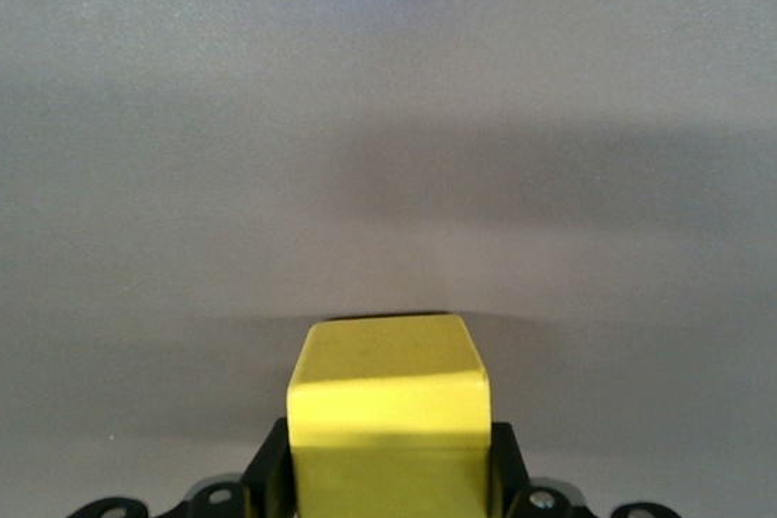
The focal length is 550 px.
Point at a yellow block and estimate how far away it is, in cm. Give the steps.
Position in the image: (389, 394)
Edges: (291, 444), (490, 425)
Size in pixels = √((490 - 291)² + (444 - 425)²) = 200 px
Actual size ≈ 5.2 cm
Depth = focal length × actual size / size in pixels = 550 × 5.2 / 200 = 14.3 cm
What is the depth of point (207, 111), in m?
0.160
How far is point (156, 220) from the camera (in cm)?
17.0
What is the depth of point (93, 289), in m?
0.176
